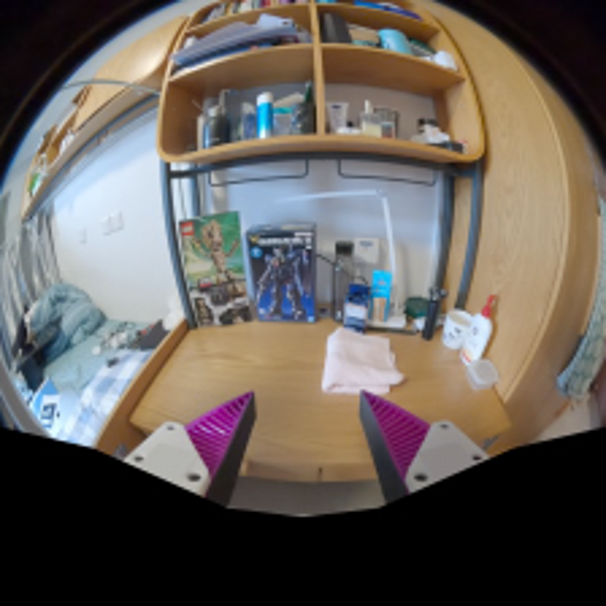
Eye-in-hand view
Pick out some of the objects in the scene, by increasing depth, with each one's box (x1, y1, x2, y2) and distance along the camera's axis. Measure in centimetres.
1. clear plastic container: [465, 360, 498, 390], 43.9 cm
2. black bottle: [203, 89, 230, 149], 44.0 cm
3. clear plastic container: [273, 108, 292, 135], 44.7 cm
4. wooden shelf: [181, 135, 465, 165], 46.2 cm
5. white bottle: [460, 295, 495, 365], 47.5 cm
6. pink cloth: [322, 327, 406, 395], 52.2 cm
7. white mug: [441, 308, 471, 349], 56.8 cm
8. black bottle: [422, 287, 449, 341], 58.6 cm
9. blue model kit box: [246, 225, 317, 322], 66.6 cm
10. white desk lamp: [276, 189, 406, 330], 72.4 cm

